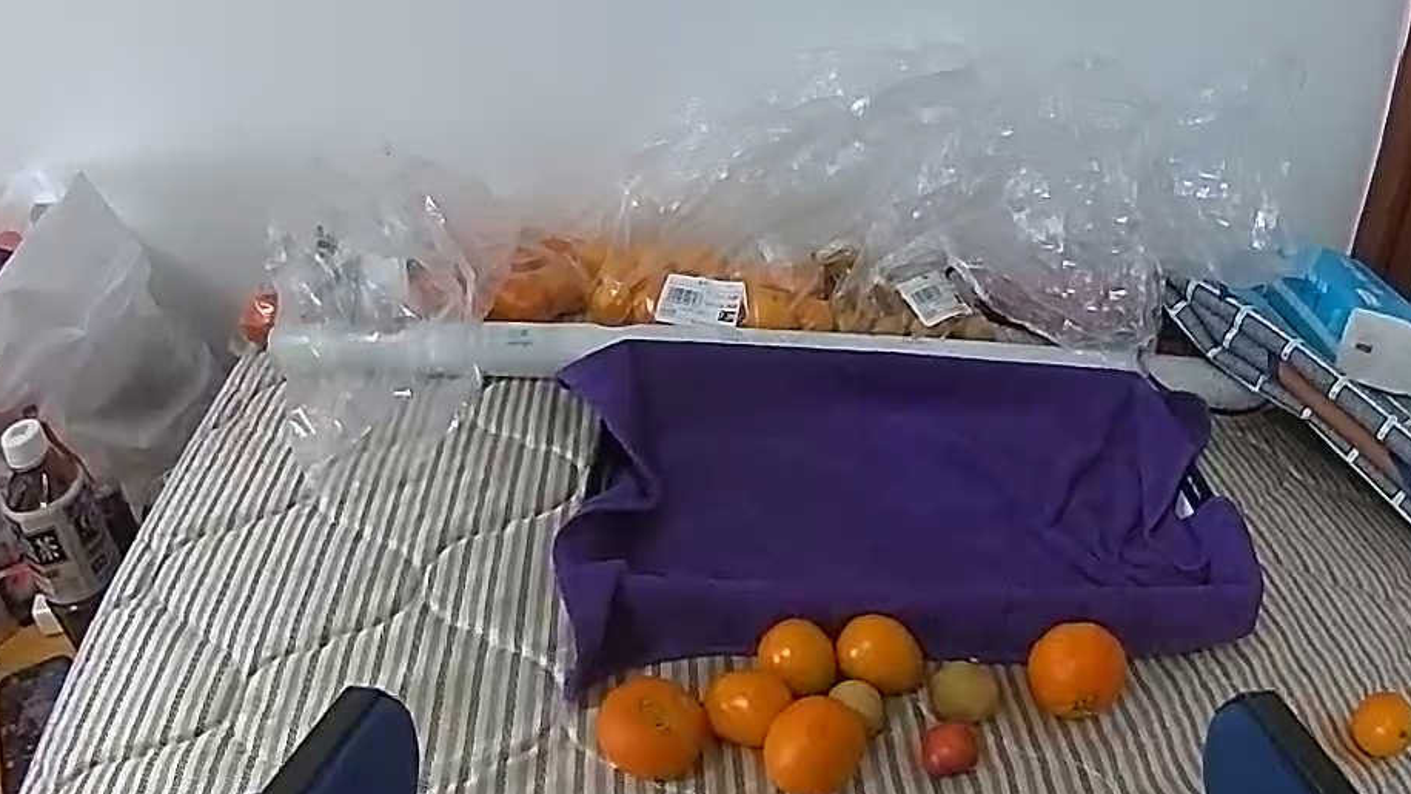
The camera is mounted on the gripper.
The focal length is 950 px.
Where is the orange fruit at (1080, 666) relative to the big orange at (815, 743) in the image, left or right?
Right.

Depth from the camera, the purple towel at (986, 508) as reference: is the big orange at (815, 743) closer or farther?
Closer.

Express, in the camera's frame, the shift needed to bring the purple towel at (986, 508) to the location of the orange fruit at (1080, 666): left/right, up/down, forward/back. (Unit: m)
Right by 0.019m; down by 0.057m; back by 0.126m.

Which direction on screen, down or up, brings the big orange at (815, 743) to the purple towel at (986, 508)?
Up.

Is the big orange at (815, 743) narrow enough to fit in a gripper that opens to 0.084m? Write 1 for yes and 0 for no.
1

